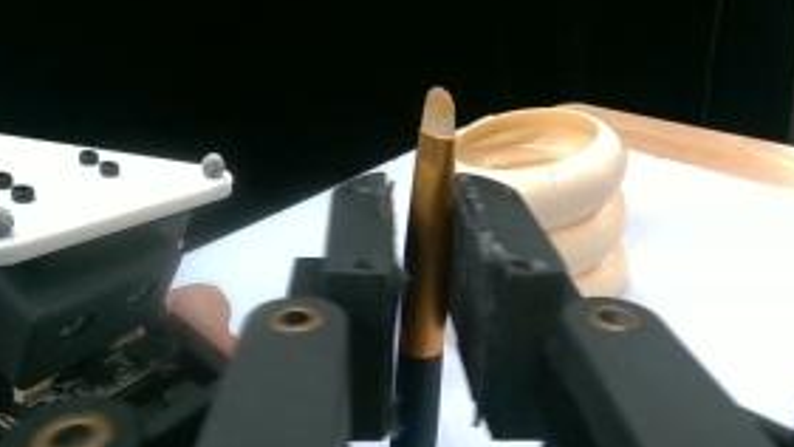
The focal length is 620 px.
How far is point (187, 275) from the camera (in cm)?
48.3
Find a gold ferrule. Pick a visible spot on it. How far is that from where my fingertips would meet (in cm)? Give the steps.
Where the fingertips would meet: pixel (434, 284), depth ≈ 11.2 cm
Gold ferrule: pixel (430, 207), depth ≈ 9.5 cm
Ahead = object depth - fingertip depth = 9.5 - 11.2 = -1.7 cm
Right of the fingertips ≈ -0.2 cm
Down from the fingertips ≈ -1.3 cm
Total distance = √(ahead² + right² + down²) = √((-1.7)² + (-0.2)² + (-1.3)²) = 2.1 cm
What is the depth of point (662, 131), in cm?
56.7
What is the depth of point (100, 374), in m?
0.159
